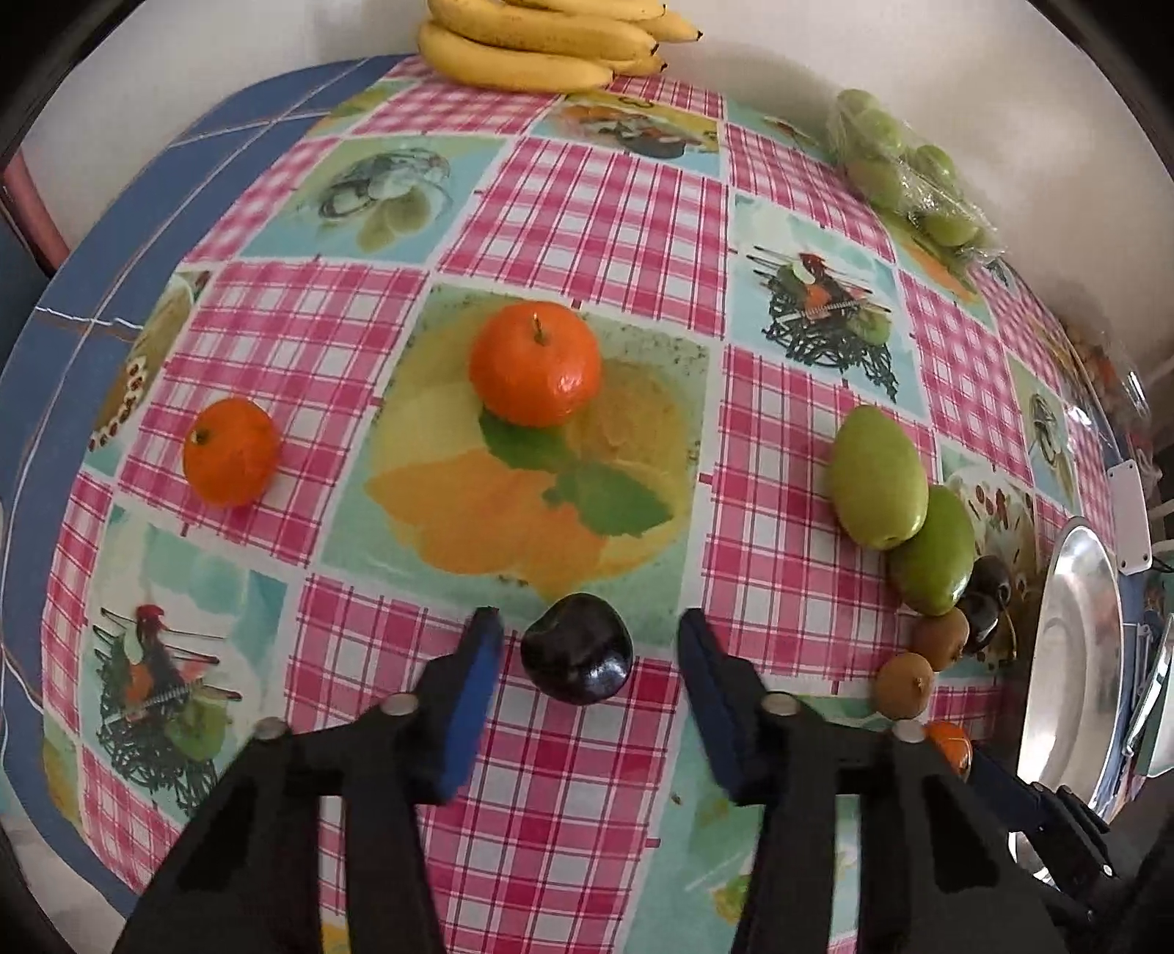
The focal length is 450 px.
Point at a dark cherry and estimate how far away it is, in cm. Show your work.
Pixel: (577, 654)
Endpoints: (540, 689), (619, 616)
Size in the image = sqrt((619 - 540)**2 + (689 - 616)**2) = 108 px
Physical size ~ 2.8 cm
Distance = focal length * physical size / size in the image = 450 * 2.8 / 108 = 11.7 cm
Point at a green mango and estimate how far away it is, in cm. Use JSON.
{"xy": [878, 485], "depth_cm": 12.8}
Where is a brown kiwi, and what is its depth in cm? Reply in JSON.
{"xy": [902, 687], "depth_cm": 12.1}
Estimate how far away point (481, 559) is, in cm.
13.4
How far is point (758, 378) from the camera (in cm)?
16.8
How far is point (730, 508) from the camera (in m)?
0.150
